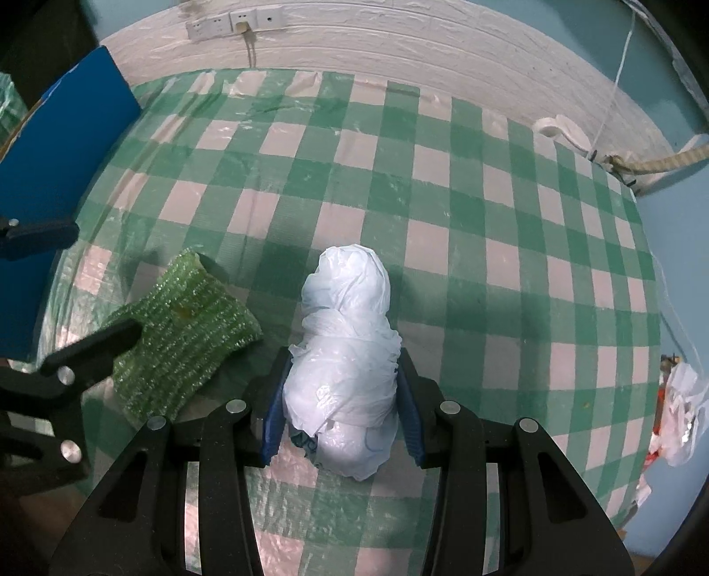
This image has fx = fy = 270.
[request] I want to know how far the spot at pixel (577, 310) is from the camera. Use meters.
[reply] That's 0.159 m.
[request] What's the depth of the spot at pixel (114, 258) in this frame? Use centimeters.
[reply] Roughly 14.9 cm.
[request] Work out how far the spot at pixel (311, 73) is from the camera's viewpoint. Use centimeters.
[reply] Close to 19.4 cm.
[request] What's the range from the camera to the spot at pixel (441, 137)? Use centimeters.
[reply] The depth is 19.2 cm.
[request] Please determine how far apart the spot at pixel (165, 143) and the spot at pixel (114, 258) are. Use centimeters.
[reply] Straight line: 10.9 cm.
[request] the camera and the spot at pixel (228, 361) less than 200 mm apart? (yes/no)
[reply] Yes
